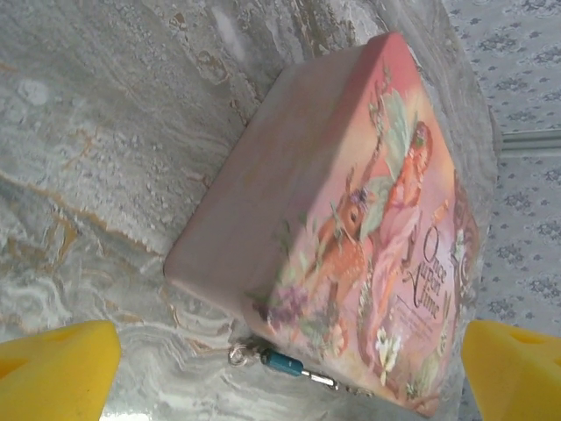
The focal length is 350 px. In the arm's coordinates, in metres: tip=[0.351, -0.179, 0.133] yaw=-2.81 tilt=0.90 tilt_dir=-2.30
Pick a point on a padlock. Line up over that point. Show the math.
Padlock: at (286, 363)
Going straight down, the gripper lands at: (117, 271)
Gap right in the image ≈ 0.104 m
Gap up in the image ≈ -0.080 m
Image right, in the arm's axes = (cos(yaw), sin(yaw)) = (cos(-2.81), sin(-2.81)) = (-0.946, -0.326)
Image up, in the arm's axes = (-sin(yaw), cos(yaw)) = (0.326, -0.946)
Move = gap right × image right + gap up × image up = 0.104 × (-0.946, -0.326) + (-0.080) × (0.326, -0.946) = (-0.124, 0.042) m
New position = tip + move = (0.351, -0.179) + (-0.124, 0.042) = (0.227, -0.137) m
Distance to move = √((-0.124)² + 0.042²) = 0.131 m
Lined up to begin with (within 0.02 m)? 0.131 ≥ 0.02, so no
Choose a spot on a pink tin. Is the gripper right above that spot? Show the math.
Pink tin: at (368, 228)
Going straight down, the gripper lands at: (117, 271)
Gap right in the image ≈ 0.095 m
Gap up in the image ≈ 0.020 m
Image right, in the arm's axes = (cos(yaw), sin(yaw)) = (cos(-2.81), sin(-2.81)) = (-0.946, -0.326)
Image up, in the arm's axes = (-sin(yaw), cos(yaw)) = (0.326, -0.946)
Move = gap right × image right + gap up × image up = 0.095 × (-0.946, -0.326) + 0.020 × (0.326, -0.946) = (-0.083, -0.050) m
New position = tip + move = (0.351, -0.179) + (-0.083, -0.050) = (0.268, -0.229) m
Distance to move = √((-0.083)² + (-0.050)²) = 0.097 m
Lined up (within 0.02 m)? 0.097 ≥ 0.02, so no
